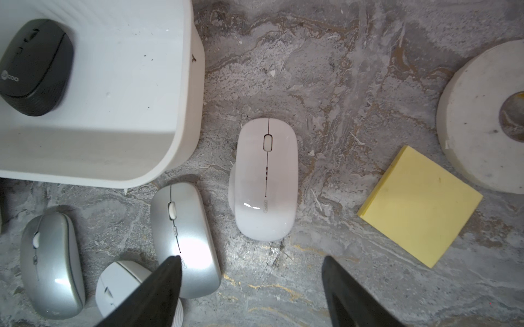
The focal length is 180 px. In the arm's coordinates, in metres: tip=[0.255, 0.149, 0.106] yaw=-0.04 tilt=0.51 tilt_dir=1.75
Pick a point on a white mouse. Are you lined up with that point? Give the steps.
White mouse: at (262, 191)
Spot straight below the gripper: (262, 224)
Offset right in the image ≈ 0.001 m
Offset up in the image ≈ 0.028 m
Image right, in the arm's axes = (cos(yaw), sin(yaw)) = (cos(-0.04), sin(-0.04)) = (0.999, -0.040)
Image up, in the arm's axes = (-sin(yaw), cos(yaw)) = (0.040, 0.999)
Move = offset right × image right + offset up × image up = 0.001 × (0.999, -0.040) + 0.028 × (0.040, 0.999) = (0.002, 0.028) m
Target = tip + move = (0.255, 0.149) + (0.002, 0.028) = (0.257, 0.177) m
Distance to move = √(0.002² + 0.028²) = 0.028 m
Lined up (within 0.02 m)? 0.028 ≥ 0.02, so no
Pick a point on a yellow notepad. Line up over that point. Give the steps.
Yellow notepad: at (419, 206)
Spot straight below the gripper: (262, 224)
Offset right in the image ≈ 0.143 m
Offset up in the image ≈ 0.016 m
Image right, in the arm's axes = (cos(yaw), sin(yaw)) = (cos(-0.04), sin(-0.04)) = (0.999, -0.040)
Image up, in the arm's axes = (-sin(yaw), cos(yaw)) = (0.040, 0.999)
Move = offset right × image right + offset up × image up = 0.143 × (0.999, -0.040) + 0.016 × (0.040, 0.999) = (0.143, 0.010) m
Target = tip + move = (0.255, 0.149) + (0.143, 0.010) = (0.398, 0.159) m
Distance to move = √(0.143² + 0.010²) = 0.143 m
Lined up already (within 0.02 m)? 0.143 ≥ 0.02, so no
